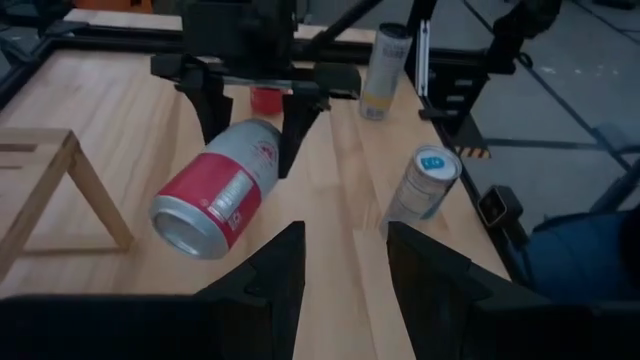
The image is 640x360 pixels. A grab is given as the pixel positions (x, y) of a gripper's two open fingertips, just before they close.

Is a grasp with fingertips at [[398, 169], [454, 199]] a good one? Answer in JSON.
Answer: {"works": true}

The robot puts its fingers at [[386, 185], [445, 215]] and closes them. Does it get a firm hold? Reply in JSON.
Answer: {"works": false, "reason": "slips"}

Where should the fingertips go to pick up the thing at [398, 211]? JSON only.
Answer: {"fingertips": [[397, 165], [458, 195]]}

